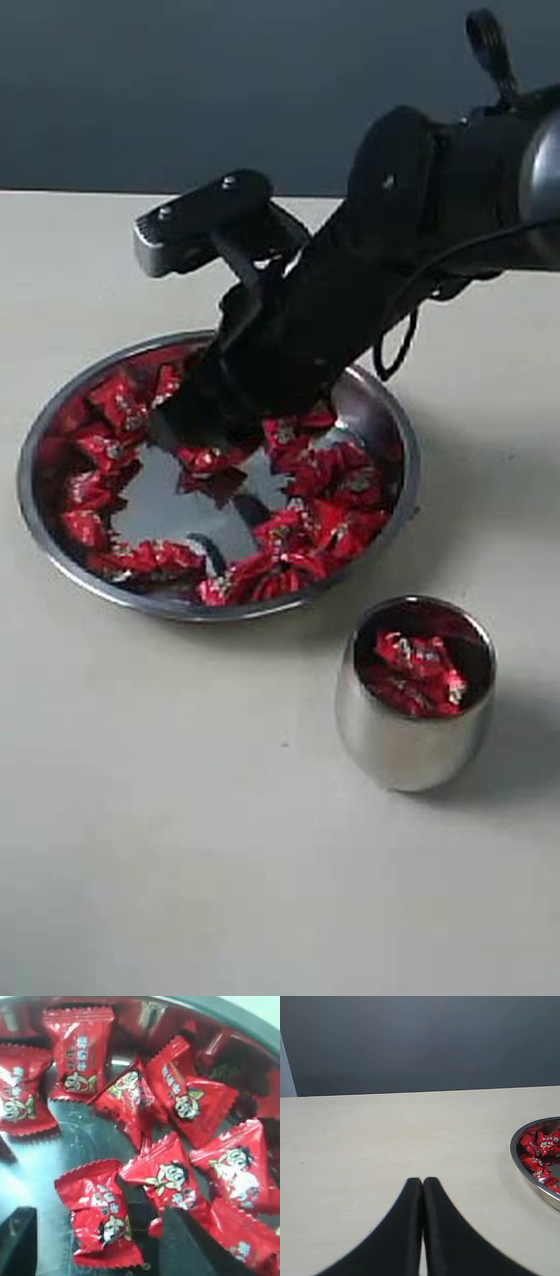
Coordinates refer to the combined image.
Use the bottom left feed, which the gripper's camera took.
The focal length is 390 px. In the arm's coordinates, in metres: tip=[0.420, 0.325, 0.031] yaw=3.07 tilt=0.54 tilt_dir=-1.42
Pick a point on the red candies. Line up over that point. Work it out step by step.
Red candies: pixel (99, 1211)
Going straight down, the gripper lands at: (110, 1226)
Error right in the image ≈ -0.004 m
Error up in the image ≈ 0.005 m
Image right, in the arm's axes = (cos(yaw), sin(yaw)) = (cos(3.07), sin(3.07)) = (-0.997, 0.072)
Image up, in the arm's axes = (-sin(yaw), cos(yaw)) = (-0.072, -0.997)
Move = error right × image right + error up × image up = -0.004 × (-0.997, 0.072) + 0.005 × (-0.072, -0.997) = (0.004, -0.005) m
Target = tip + move = (0.420, 0.325) + (0.004, -0.005) = (0.424, 0.320) m
Length of the move = √(0.004² + (-0.005)²) = 0.006 m
Lined up before moving (within 0.02 m)? 0.006 < 0.02, so yes
